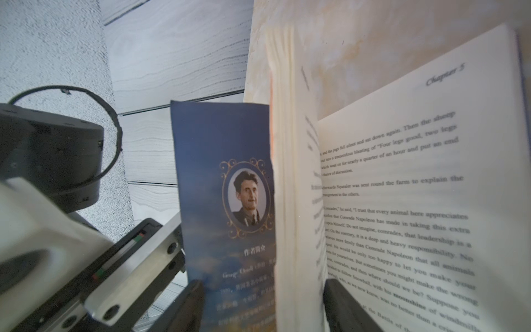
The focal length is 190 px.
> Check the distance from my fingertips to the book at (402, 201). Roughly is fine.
It's 97 millimetres.
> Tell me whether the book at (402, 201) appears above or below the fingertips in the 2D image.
The book at (402, 201) appears above the fingertips in the 2D image.
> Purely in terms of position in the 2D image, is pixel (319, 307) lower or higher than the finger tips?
Pixel (319, 307) is lower in the 2D image.
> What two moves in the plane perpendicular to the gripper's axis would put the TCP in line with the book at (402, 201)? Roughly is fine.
The gripper should go 87 millimetres right and 20 millimetres up.
